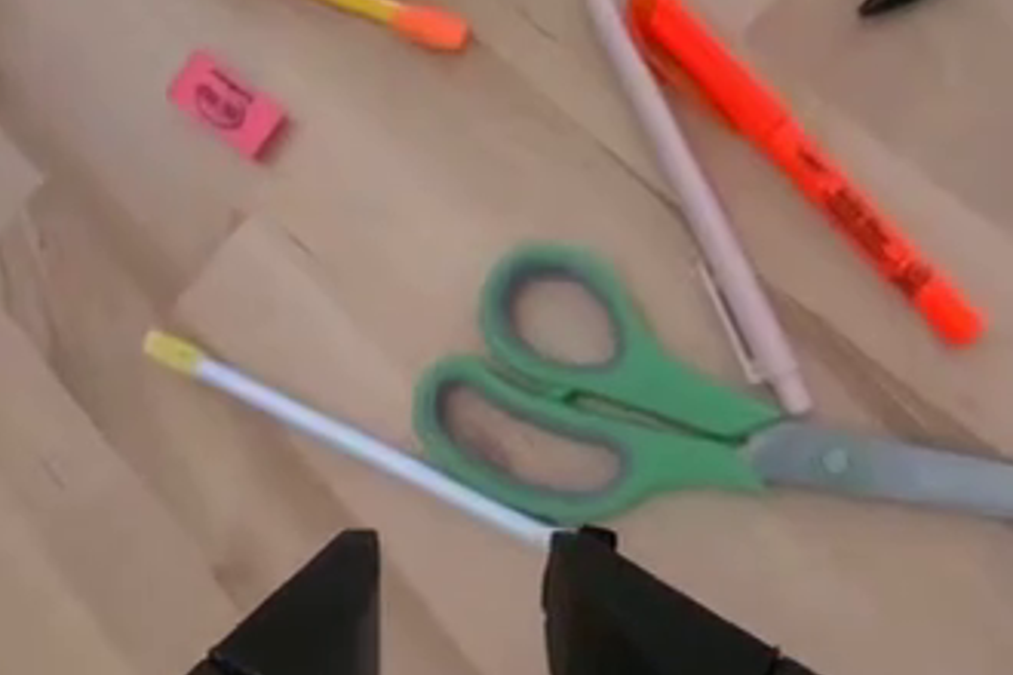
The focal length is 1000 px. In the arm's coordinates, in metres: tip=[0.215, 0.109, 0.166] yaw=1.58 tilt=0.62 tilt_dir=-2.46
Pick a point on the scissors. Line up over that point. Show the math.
Scissors: pixel (636, 418)
Going straight down, the gripper lands at: (683, 537)
Error right in the image ≈ -0.011 m
Error up in the image ≈ 0.033 m
Image right, in the arm's axes = (cos(yaw), sin(yaw)) = (cos(1.58), sin(1.58)) = (-0.009, 1.000)
Image up, in the arm's axes = (-sin(yaw), cos(yaw)) = (-1.000, -0.009)
Move = error right × image right + error up × image up = -0.011 × (-0.009, 1.000) + 0.033 × (-1.000, -0.009) = (-0.033, -0.011) m
Target = tip + move = (0.215, 0.109) + (-0.033, -0.011) = (0.182, 0.098) m
Distance to move = √((-0.033)² + (-0.011)²) = 0.035 m
Lined up before moving (within 0.02 m)? 0.035 ≥ 0.02, so no
